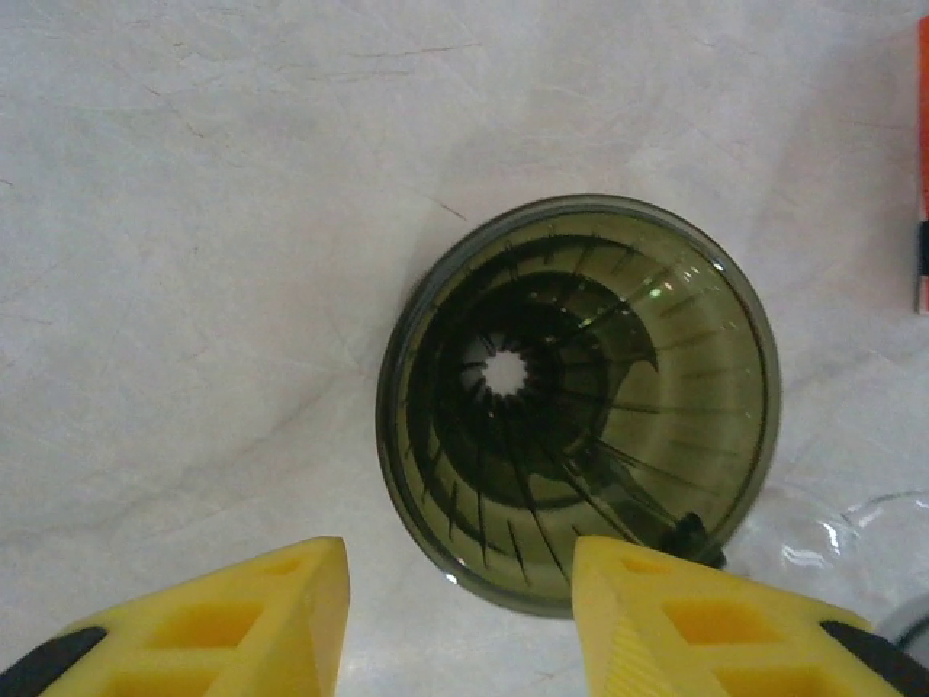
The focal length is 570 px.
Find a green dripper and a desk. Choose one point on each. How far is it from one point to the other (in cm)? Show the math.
Green dripper: at (578, 400), depth ≈ 20.0 cm
Desk: at (189, 218), depth ≈ 19.5 cm
Gap in the image plane ≈ 14.8 cm
Depth gap = 20.0 - 19.5 = 0.5 cm
Straight-line distance = sqrt(gap in the image plane^2 + depth gap^2) = sqrt(14.8^2 + 0.5^2) = 14.8 cm
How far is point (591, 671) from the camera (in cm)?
8.3
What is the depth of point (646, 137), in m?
0.223
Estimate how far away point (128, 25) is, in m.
0.186
